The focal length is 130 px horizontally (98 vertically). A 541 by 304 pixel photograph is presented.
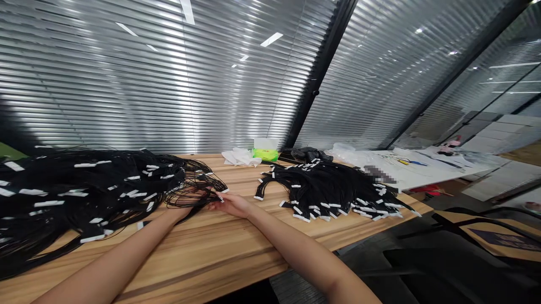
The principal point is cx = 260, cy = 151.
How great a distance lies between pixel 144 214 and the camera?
1.109 feet

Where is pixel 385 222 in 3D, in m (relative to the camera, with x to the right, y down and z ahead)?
(0.402, 0.304, 0.426)

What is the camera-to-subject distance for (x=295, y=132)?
778 millimetres

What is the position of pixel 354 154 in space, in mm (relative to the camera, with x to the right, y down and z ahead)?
(622, 29, 873)

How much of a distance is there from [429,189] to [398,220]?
190.6 cm

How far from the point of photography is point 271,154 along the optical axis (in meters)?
0.696

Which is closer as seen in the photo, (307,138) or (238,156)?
(238,156)

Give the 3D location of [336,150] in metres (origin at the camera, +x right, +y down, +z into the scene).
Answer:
(0.518, -0.003, 0.902)

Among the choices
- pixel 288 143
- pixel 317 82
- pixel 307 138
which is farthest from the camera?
pixel 307 138

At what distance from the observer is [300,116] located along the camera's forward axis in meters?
0.723

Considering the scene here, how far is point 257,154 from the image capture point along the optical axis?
68.5cm

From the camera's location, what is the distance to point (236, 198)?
1.104 ft

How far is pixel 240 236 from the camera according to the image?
317 mm

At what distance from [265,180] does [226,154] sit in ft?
0.792

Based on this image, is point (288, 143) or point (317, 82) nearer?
point (317, 82)

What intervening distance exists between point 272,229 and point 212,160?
1.478ft

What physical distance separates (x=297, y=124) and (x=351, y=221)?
59.5 cm

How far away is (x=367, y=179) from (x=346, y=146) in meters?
0.493

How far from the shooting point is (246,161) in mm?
607

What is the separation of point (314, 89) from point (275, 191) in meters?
0.635

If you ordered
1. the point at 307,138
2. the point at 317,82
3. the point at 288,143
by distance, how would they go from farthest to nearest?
1. the point at 307,138
2. the point at 288,143
3. the point at 317,82

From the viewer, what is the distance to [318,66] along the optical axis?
1.896 ft
